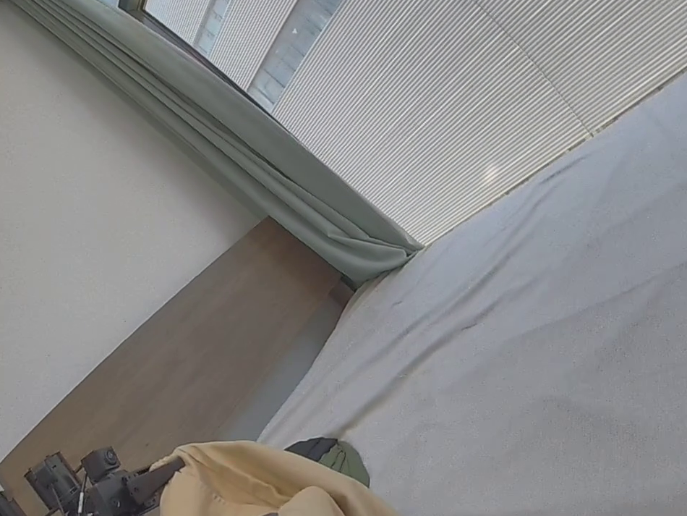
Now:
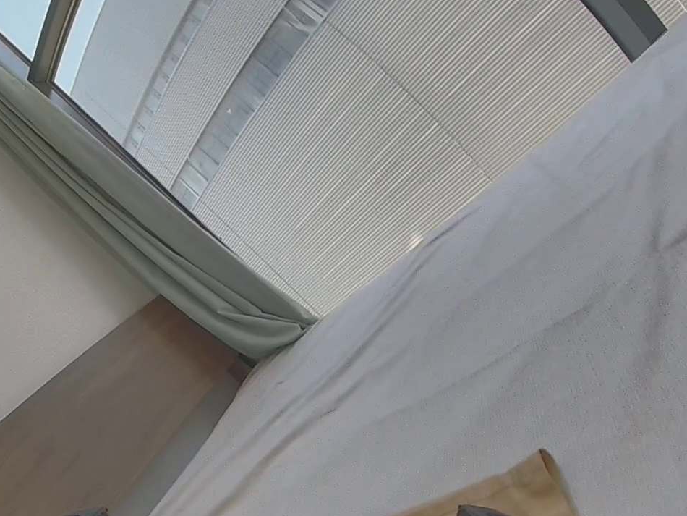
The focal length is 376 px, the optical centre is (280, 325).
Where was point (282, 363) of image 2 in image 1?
[392, 286]
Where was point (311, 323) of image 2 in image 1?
[417, 249]
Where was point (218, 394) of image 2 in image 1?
[323, 312]
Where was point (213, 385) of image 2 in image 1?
[319, 304]
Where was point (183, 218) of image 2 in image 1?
[295, 144]
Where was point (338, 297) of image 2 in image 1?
[444, 225]
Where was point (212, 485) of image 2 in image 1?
[346, 391]
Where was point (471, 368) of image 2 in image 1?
[611, 294]
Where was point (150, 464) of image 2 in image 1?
[266, 376]
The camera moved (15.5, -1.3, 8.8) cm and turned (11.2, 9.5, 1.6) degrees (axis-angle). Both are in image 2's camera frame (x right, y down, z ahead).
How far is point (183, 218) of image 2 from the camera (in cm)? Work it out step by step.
Match in image 1: (295, 144)
Lens distortion: too large to triangulate
Depth by eye ~ 122.5 cm
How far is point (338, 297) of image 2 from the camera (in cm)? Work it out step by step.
Match in image 1: (444, 225)
Lens distortion: too large to triangulate
Depth by eye ~ 126.9 cm
